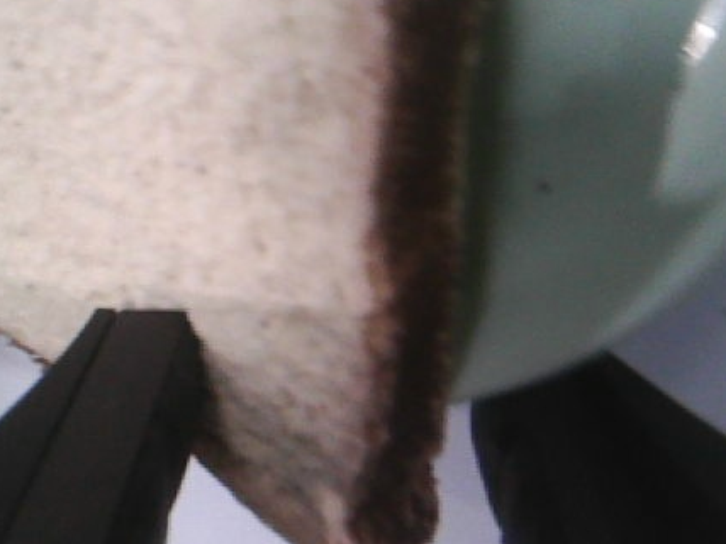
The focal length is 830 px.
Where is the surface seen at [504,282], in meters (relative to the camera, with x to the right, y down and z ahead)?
(0.017, 0.001, 0.103)

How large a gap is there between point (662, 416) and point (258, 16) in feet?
0.19

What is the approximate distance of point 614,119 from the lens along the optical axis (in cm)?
9.7

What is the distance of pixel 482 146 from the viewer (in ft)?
0.33

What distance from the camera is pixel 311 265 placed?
9.3cm

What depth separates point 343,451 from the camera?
0.10 meters

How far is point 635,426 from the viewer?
0.09 meters

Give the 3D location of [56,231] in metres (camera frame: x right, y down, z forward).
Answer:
(-0.044, -0.006, 0.118)

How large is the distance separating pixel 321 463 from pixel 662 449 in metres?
0.04

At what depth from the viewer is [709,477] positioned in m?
0.08

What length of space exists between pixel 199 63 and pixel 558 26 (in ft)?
0.14

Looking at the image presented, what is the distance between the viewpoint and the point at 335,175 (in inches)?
3.40

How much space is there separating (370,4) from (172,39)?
0.03 metres

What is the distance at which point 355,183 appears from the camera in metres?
0.09

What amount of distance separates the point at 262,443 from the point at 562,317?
4.2 cm

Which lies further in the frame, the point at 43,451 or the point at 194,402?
the point at 194,402

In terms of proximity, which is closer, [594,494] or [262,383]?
[594,494]

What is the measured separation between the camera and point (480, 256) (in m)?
0.10

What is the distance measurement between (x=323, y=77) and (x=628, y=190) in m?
0.04

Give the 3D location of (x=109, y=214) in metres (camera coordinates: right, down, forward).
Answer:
(-0.034, -0.008, 0.109)
